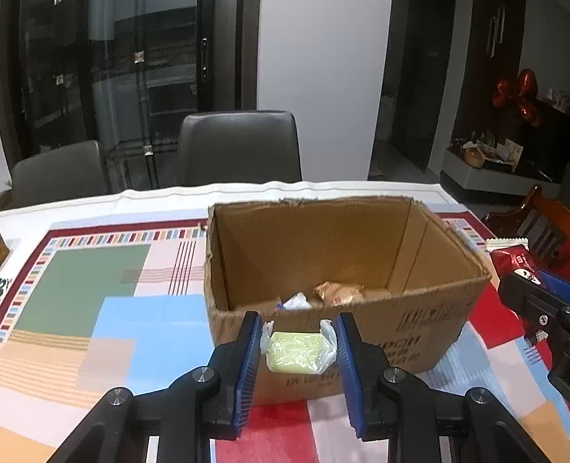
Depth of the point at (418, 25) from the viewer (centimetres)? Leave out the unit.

239

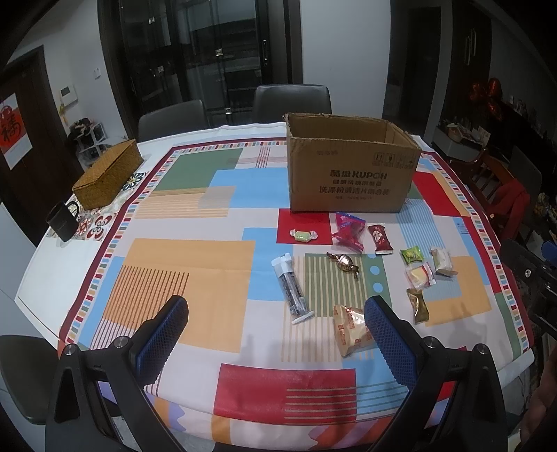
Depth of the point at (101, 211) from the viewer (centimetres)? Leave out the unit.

47

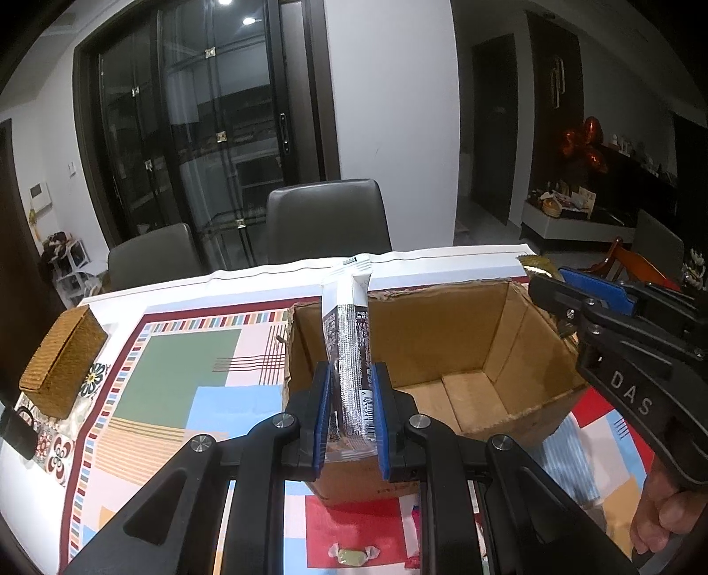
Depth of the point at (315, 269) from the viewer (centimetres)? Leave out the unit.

58

